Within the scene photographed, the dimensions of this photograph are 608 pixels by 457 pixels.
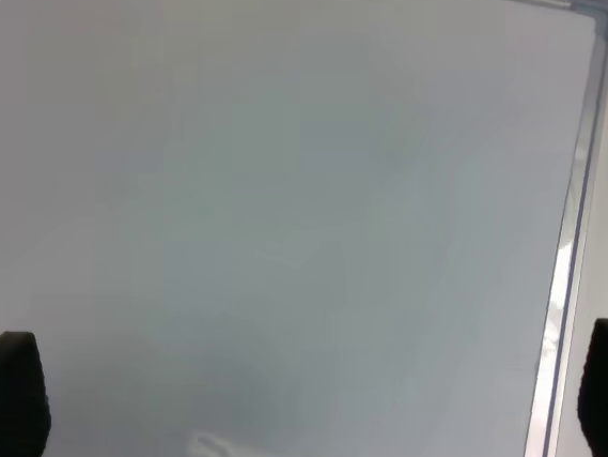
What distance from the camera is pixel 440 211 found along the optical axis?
50.2 cm

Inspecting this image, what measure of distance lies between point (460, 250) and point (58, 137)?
0.33 m

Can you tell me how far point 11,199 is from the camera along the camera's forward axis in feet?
1.60

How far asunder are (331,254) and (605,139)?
250 mm

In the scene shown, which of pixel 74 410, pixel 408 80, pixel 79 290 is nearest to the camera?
pixel 74 410

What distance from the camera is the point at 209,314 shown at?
44.8 centimetres

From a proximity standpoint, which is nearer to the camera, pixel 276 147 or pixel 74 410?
pixel 74 410

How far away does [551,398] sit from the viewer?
1.358 ft

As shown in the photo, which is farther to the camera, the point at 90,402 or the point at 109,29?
the point at 109,29

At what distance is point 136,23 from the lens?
60.2 cm

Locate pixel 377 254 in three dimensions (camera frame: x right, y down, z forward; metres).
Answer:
(0.054, 0.019, 0.480)

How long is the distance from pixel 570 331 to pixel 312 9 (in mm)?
366

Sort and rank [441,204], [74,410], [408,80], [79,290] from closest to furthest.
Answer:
1. [74,410]
2. [79,290]
3. [441,204]
4. [408,80]

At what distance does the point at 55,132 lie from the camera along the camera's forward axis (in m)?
0.53

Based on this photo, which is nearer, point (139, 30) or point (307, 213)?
point (307, 213)

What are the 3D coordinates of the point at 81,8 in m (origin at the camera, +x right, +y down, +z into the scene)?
(-0.208, -0.206, 0.613)

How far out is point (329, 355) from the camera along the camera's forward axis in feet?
1.41

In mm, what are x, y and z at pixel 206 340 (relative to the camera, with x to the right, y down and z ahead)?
(-65, 75, 435)

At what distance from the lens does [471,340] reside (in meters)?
0.44

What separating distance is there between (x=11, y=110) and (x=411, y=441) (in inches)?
15.92

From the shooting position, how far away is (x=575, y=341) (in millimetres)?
438

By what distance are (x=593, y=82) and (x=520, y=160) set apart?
10.6 cm

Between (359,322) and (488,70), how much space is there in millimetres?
267
